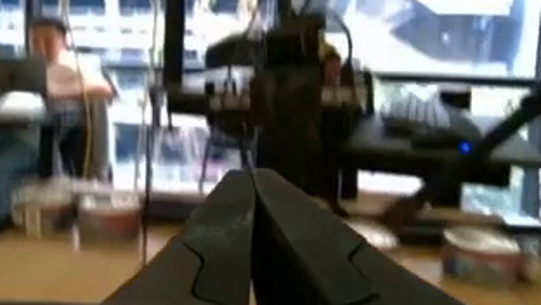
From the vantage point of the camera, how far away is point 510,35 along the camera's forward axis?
2.916 meters

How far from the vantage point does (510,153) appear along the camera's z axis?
0.978 m

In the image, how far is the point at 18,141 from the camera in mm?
2000

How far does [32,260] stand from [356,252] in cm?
51.7

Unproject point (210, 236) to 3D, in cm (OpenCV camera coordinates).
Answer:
(-0.8, 1.1, 7.6)

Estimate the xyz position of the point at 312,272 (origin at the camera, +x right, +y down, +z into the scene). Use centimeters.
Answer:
(0.5, 1.4, 7.0)

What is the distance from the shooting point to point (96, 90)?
7.940 feet

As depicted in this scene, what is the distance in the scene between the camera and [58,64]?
8.563ft

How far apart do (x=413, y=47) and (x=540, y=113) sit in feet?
7.325

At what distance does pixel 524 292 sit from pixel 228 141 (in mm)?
360

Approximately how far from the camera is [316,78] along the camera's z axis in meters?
0.589

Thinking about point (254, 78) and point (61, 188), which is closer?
point (254, 78)

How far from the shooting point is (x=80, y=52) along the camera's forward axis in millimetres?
2794

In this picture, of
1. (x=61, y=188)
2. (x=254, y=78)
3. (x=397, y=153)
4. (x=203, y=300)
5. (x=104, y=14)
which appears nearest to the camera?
(x=203, y=300)

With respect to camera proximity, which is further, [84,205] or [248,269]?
[84,205]

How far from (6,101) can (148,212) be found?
1451mm

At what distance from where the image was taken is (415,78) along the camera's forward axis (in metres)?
2.935

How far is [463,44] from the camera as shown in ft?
9.581

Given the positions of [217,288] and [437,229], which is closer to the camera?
[217,288]

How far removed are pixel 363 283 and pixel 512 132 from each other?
2.607ft

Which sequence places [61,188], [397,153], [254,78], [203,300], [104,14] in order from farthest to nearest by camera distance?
1. [104,14]
2. [397,153]
3. [61,188]
4. [254,78]
5. [203,300]

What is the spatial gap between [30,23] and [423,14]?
2.021 metres

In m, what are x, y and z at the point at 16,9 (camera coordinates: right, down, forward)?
(-1.332, -0.745, 2.751)
